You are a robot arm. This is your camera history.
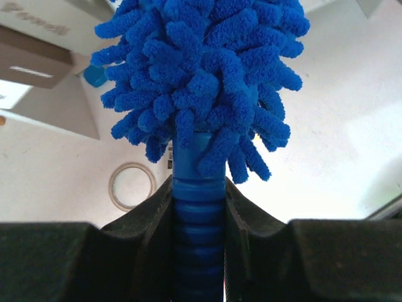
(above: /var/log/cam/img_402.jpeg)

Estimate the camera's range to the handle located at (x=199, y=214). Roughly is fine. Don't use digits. ten centimetres
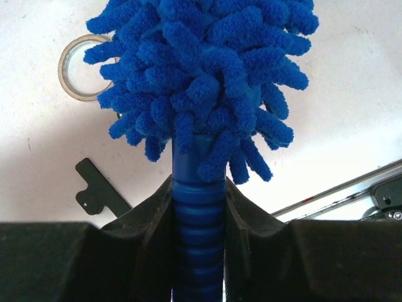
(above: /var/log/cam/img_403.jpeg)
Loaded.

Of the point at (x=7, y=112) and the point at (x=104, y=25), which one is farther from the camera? the point at (x=7, y=112)
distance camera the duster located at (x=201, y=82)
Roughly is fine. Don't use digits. nine centimetres
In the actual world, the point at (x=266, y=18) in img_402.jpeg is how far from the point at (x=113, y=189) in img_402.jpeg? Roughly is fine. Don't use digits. forty-four centimetres
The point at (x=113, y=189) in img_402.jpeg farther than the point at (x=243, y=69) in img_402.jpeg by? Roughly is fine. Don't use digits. thirty-eight centimetres
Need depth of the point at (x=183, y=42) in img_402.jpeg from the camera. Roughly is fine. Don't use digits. nine centimetres
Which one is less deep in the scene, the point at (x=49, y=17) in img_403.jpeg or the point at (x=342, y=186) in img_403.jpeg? the point at (x=342, y=186) in img_403.jpeg
